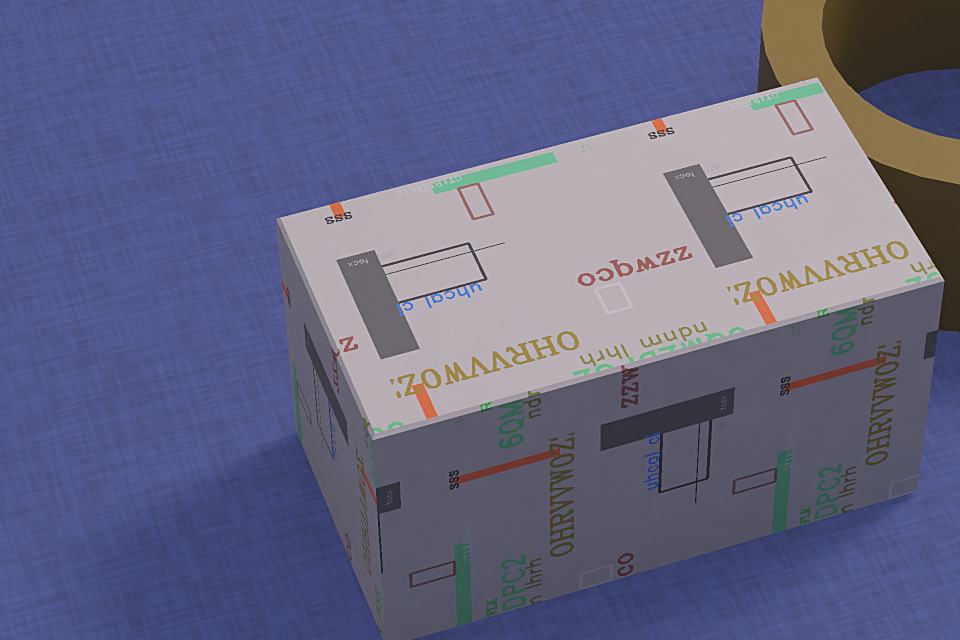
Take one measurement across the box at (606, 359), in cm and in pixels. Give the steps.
Actual size: about 15.0 cm
Edge pixels: (300, 440), (938, 272)
Size in pixels = sqrt((938 - 300)^2 + (440 - 272)^2) = 660 px
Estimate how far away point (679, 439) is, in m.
0.667
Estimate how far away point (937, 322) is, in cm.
66.9
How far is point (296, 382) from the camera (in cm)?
70.6
